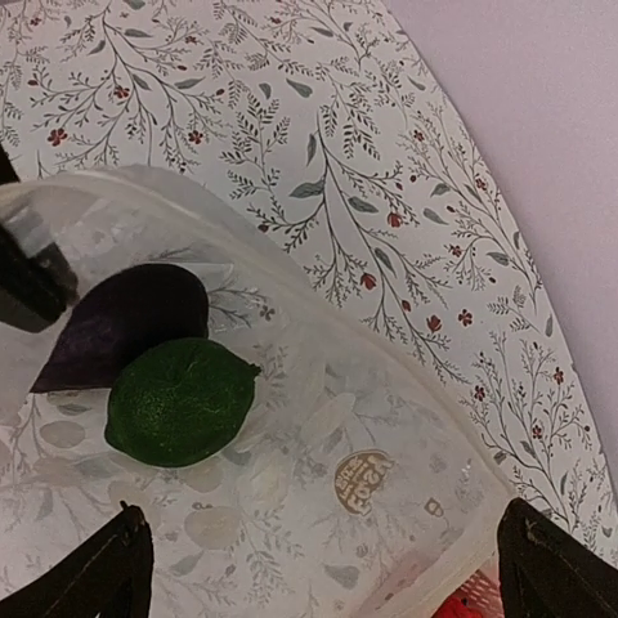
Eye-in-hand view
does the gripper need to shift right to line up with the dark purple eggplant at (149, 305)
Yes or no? no
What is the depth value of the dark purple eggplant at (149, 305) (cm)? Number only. 24.5
